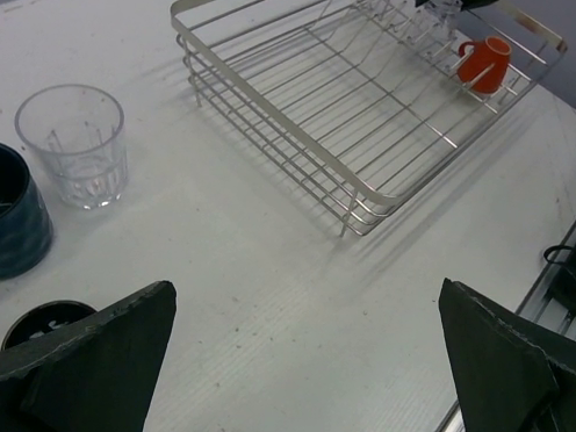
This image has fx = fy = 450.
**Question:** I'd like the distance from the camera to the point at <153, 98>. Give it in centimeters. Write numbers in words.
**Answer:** fifty-five centimetres

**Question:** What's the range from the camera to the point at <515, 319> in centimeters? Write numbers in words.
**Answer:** eleven centimetres

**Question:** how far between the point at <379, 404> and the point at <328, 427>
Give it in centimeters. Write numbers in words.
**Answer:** five centimetres

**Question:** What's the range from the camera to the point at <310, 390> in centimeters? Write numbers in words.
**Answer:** thirty-nine centimetres

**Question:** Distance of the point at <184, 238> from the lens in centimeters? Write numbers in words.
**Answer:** forty-five centimetres

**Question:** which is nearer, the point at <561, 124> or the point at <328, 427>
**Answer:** the point at <328, 427>

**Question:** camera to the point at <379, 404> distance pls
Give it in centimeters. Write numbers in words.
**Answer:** thirty-nine centimetres

